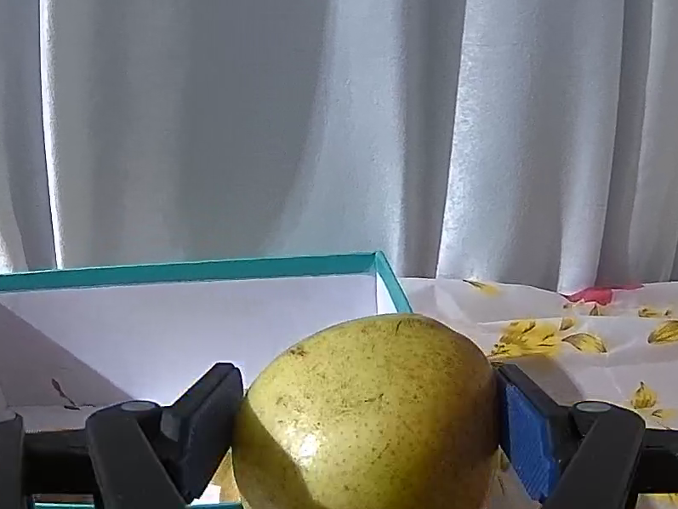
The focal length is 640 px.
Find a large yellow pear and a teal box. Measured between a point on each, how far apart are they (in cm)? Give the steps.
Large yellow pear: at (366, 433), depth: about 10.8 cm
Teal box: at (45, 345), depth: about 39.2 cm
Offset across the image: about 22.3 cm
Depth offset = 39.2 - 10.8 = 28.4 cm
Straight-line distance = sqrt(offset across the image^2 + depth offset^2) = sqrt(22.3^2 + 28.4^2) = 36.1 cm
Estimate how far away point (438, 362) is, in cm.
12.0
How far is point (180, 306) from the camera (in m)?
0.39
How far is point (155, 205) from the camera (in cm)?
51.7
